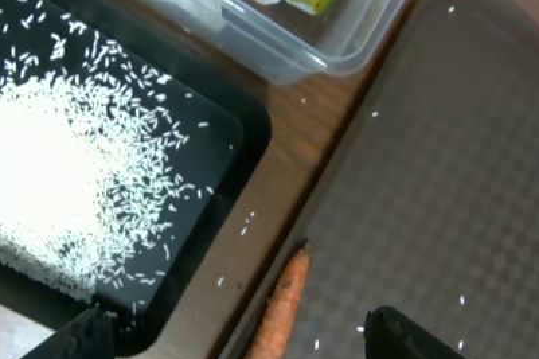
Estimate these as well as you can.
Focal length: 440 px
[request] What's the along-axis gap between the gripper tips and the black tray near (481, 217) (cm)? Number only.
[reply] 23.6
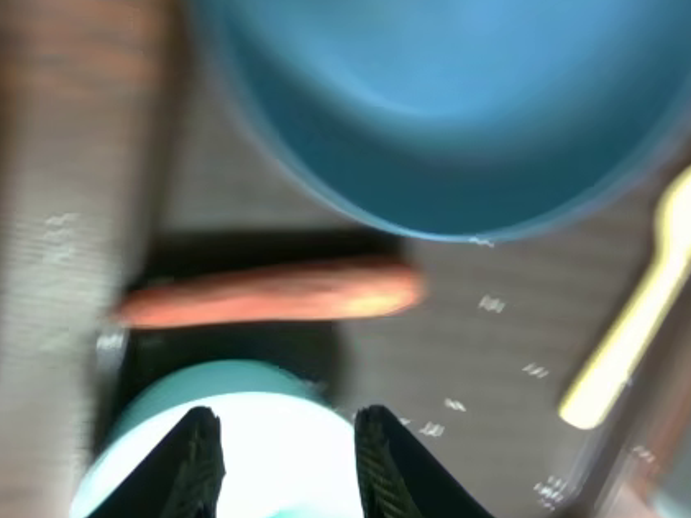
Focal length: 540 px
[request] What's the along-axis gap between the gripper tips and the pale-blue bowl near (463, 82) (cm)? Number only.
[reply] 16.4
